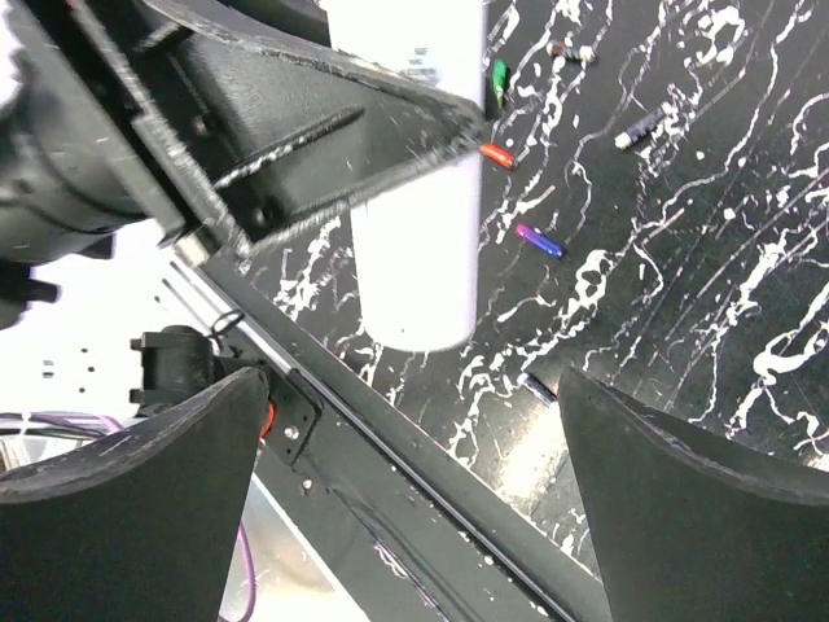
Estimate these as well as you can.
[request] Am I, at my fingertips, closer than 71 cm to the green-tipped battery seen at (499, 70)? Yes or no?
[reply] yes
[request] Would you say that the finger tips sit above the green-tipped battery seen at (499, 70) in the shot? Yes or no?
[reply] no
